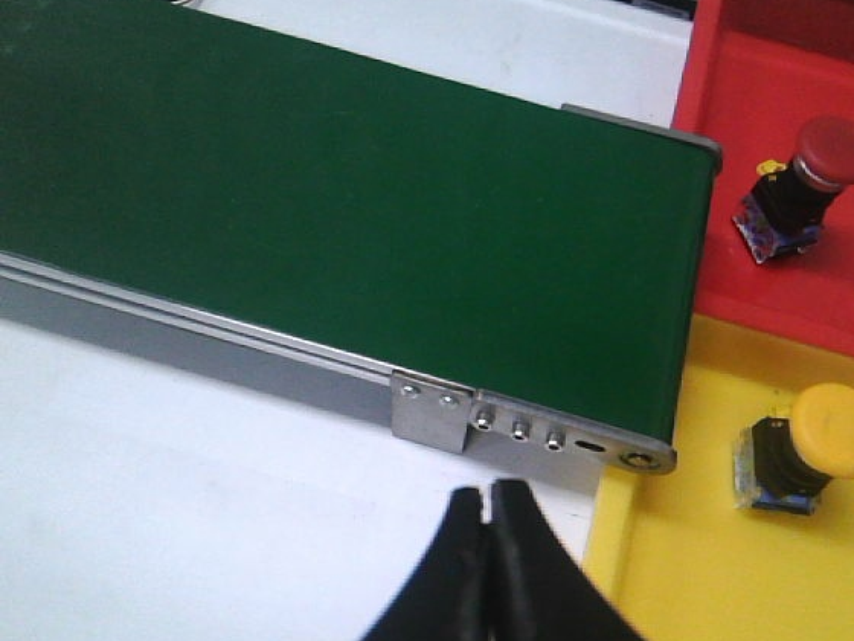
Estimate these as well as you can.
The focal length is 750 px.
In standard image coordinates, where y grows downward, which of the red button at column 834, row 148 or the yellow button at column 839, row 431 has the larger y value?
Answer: the yellow button
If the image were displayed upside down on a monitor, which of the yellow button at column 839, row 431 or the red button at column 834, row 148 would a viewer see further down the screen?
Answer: the red button
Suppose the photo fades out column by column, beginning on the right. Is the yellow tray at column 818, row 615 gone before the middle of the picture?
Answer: yes
